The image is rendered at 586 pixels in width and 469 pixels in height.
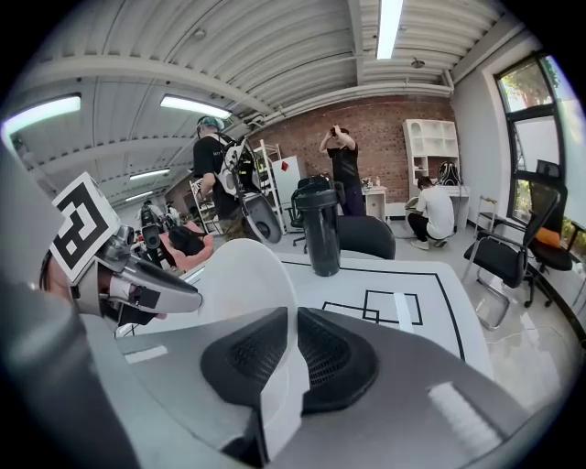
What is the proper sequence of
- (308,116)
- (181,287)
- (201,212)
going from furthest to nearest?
(201,212) > (308,116) > (181,287)

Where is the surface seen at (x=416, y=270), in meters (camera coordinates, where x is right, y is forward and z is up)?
(0.268, 0.241, -0.069)

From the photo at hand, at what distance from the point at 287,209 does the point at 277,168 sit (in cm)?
91.9

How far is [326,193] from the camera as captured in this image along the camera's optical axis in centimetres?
22.5

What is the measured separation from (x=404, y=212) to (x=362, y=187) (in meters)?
1.12

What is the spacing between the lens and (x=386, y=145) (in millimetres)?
2020

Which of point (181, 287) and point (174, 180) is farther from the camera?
point (174, 180)

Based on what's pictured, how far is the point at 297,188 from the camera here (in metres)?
2.46

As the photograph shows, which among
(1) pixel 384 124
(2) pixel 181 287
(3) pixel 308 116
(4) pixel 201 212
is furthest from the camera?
(4) pixel 201 212

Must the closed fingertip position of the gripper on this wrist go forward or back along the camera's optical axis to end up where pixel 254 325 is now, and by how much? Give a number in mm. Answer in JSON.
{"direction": "back", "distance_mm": 34}

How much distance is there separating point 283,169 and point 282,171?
0.06 meters

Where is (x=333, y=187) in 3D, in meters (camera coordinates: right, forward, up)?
(0.072, 0.235, 0.093)

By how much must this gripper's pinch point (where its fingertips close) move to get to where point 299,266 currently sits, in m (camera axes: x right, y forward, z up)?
(0.024, 0.262, -0.020)

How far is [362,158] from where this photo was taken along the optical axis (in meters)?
2.31

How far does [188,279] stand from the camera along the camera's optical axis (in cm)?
41.2

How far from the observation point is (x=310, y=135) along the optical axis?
8.078ft

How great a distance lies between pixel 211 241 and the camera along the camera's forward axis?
75.76 inches

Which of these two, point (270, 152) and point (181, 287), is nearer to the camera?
point (181, 287)

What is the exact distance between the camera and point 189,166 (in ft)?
12.95

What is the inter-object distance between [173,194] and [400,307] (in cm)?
749.0

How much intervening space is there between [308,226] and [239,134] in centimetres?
370.9

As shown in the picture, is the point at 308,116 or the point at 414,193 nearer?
the point at 414,193

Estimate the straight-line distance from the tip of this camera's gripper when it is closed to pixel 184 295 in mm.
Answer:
114

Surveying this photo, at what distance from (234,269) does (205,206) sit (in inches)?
176.56

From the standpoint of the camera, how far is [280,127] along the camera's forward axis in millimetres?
2589

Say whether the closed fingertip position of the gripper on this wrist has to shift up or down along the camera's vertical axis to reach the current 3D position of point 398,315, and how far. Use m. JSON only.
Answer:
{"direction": "down", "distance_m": 0.069}

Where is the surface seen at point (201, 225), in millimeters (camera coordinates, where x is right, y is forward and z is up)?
(-3229, 4351, 467)
